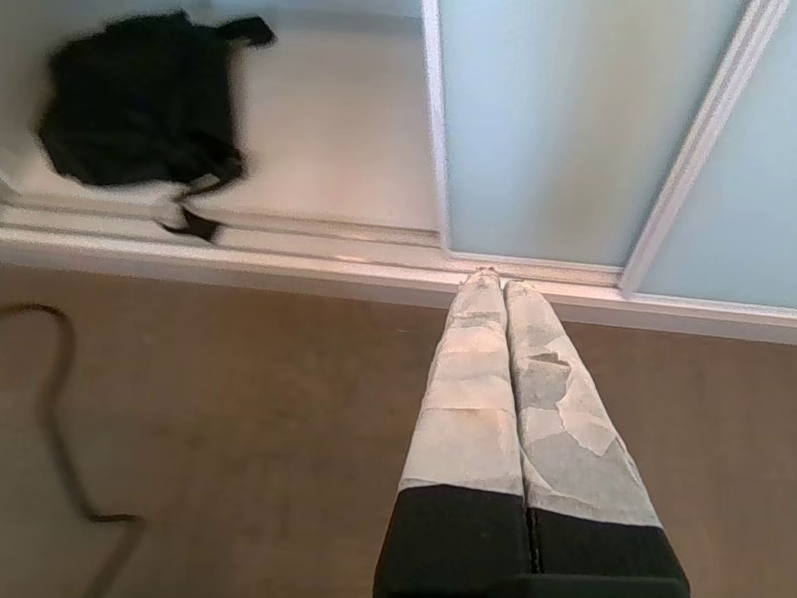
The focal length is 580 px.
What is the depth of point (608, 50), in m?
0.568
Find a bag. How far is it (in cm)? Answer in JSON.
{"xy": [137, 99], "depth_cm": 99.1}
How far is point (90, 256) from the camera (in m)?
0.979
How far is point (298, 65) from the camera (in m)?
1.115
